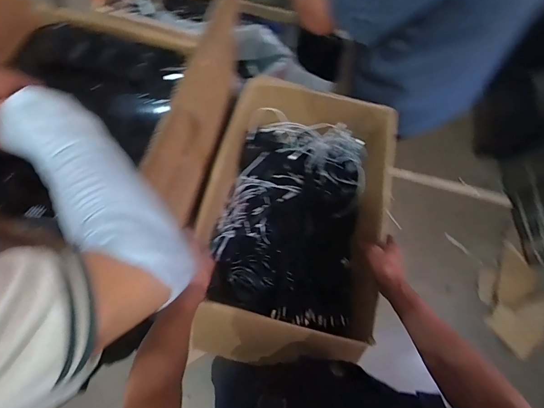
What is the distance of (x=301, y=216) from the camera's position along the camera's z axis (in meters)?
0.898

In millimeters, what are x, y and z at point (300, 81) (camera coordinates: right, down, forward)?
(81, -364, 1038)

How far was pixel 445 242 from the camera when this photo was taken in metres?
1.738

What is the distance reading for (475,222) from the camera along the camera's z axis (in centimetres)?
175.4

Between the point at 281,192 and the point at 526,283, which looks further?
the point at 526,283

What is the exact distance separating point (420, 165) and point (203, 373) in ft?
5.239

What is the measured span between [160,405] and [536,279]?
1972mm

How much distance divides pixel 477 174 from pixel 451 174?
11.5cm

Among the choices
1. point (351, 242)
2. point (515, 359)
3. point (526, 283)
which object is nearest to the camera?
point (351, 242)

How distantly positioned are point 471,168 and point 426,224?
480 mm

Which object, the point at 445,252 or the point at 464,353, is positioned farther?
the point at 445,252

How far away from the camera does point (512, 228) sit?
177.7 cm

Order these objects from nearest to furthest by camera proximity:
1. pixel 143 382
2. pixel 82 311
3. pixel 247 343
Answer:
pixel 82 311, pixel 143 382, pixel 247 343

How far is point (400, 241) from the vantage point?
1.712m

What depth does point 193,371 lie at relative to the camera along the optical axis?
1.298 m

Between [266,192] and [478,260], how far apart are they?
128.4 centimetres

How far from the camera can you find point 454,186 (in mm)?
1841

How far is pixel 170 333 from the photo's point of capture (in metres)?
0.443

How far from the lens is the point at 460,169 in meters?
1.978

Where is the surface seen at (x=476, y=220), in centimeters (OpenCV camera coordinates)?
(95.1, 8.0, 175.5)

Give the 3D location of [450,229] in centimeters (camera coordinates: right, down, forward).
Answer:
(82.6, 12.1, 173.2)

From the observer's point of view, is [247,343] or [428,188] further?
[428,188]
